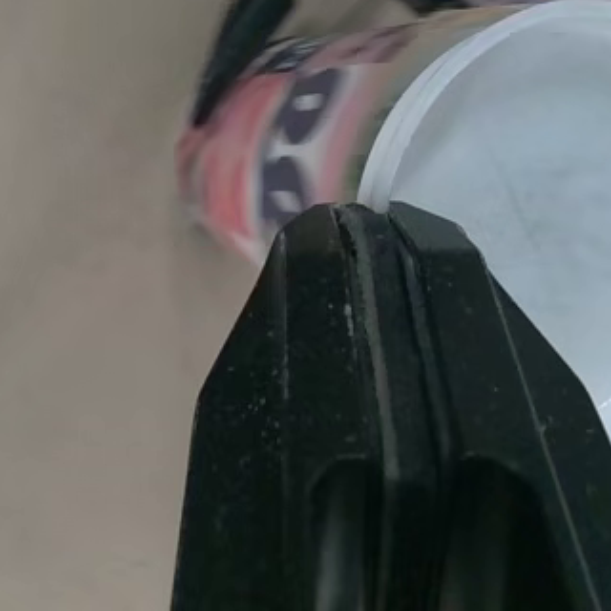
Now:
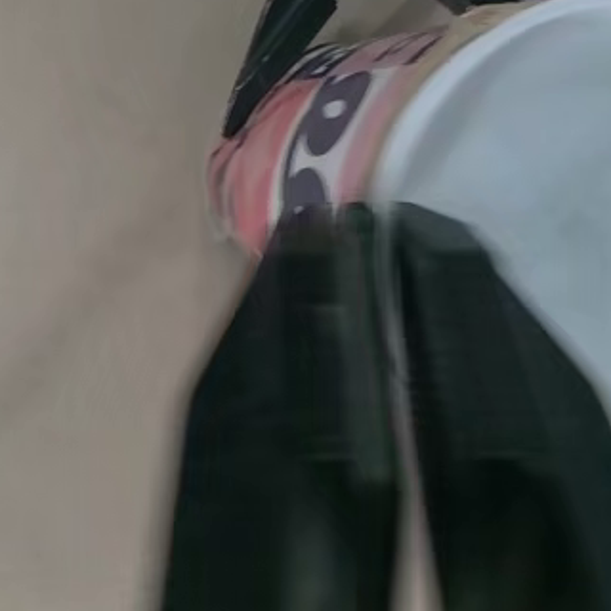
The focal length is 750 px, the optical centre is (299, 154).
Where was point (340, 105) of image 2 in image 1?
[314, 99]
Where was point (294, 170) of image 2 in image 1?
[272, 159]
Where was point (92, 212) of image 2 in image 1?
[67, 209]
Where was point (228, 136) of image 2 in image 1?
[195, 126]
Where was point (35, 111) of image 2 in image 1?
[6, 114]
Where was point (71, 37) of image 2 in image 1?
[38, 40]
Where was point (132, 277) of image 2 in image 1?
[108, 269]
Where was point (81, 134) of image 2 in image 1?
[52, 134]
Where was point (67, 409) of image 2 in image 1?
[52, 399]
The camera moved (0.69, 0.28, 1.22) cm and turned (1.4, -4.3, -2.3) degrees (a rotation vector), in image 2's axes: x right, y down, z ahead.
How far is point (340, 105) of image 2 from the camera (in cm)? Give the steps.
In image 1: (314, 99)
Lens distortion: small
Without the rotation = (314, 99) rotated by (-1.4, 4.3, 2.3) degrees = (372, 119)
Disparity in x = 372 - 340 = 32 px
Pixels from centre = 372 - 299 = 73 px
Depth = (focal length * move right - pixels from centre * move ahead) / disparity = (750 * 0.69 - 73 * 1.22) / 32 = (517.5 - 89.06) / 32 = 428.44 / 32 = 13.4 cm
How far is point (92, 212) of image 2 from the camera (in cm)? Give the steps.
In image 1: (67, 209)
Lens distortion: small
Without the rotation = (67, 209) rotated by (-1.4, 4.3, 2.3) degrees = (125, 218)
Disparity in x = 125 - 92 = 33 px
Pixels from centre = 125 - 299 = -174 px
Depth = (focal length * move right - pixels from centre * move ahead) / disparity = (750 * 0.69 - (-174) * 1.22) / 33 = (517.5 - (-212.28)) / 33 = 729.78 / 33 = 22.1 cm
